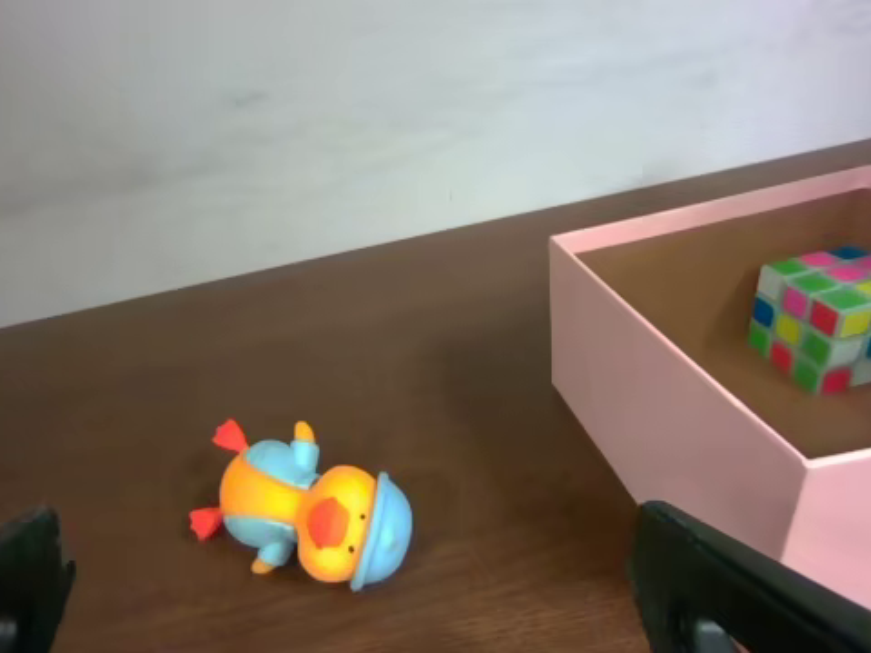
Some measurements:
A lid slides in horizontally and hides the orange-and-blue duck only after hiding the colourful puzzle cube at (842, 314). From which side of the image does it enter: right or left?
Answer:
right
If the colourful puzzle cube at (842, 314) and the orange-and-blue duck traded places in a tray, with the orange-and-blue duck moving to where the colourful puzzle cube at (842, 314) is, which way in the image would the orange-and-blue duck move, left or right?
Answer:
right
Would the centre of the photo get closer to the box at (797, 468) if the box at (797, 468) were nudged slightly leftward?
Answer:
yes
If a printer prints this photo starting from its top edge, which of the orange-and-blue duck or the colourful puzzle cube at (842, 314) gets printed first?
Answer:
the colourful puzzle cube
